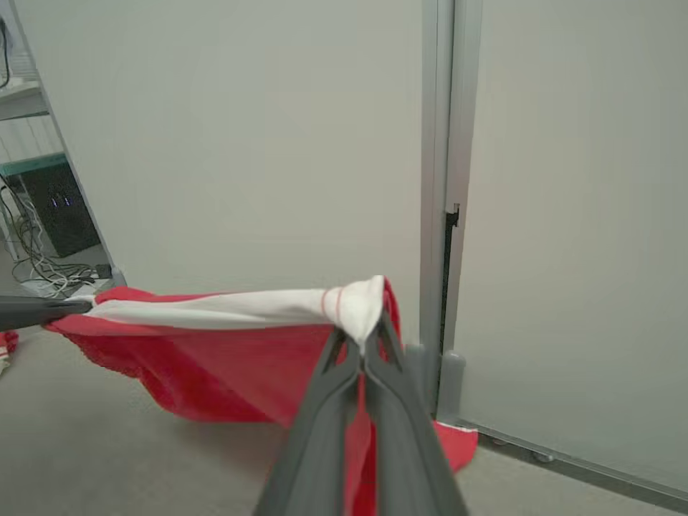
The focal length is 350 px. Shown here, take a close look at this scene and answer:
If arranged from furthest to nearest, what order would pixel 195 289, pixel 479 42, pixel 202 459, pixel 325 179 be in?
pixel 195 289 > pixel 325 179 > pixel 479 42 > pixel 202 459

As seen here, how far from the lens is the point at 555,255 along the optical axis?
0.457m

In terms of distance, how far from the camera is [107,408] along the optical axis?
1.263 ft

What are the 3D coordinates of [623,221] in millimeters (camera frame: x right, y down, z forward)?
(330, -43, 403)

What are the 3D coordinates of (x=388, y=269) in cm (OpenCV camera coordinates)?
(7.5, 1.9, 60.7)

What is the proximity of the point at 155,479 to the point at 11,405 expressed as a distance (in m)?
0.240

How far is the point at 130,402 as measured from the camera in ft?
1.292

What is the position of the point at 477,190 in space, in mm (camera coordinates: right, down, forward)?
(183, -92, 480)

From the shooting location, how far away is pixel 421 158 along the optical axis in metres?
0.504

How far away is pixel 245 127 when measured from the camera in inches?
25.26

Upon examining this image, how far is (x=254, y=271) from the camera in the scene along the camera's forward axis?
0.792m

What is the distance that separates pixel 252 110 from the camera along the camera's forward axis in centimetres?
61.9

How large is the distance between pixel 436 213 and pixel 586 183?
0.193 metres

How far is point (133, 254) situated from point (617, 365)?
114.3cm

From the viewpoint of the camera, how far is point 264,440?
333 millimetres

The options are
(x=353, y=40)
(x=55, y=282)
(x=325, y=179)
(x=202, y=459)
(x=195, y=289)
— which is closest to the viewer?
(x=202, y=459)

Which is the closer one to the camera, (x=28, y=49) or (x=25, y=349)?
(x=25, y=349)

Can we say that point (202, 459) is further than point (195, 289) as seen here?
No

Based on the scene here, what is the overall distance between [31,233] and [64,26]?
3.641 feet

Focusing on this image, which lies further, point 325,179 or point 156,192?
point 156,192

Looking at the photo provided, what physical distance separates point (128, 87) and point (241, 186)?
1.133ft

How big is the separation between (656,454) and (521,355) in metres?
0.232

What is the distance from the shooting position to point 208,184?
29.53 inches
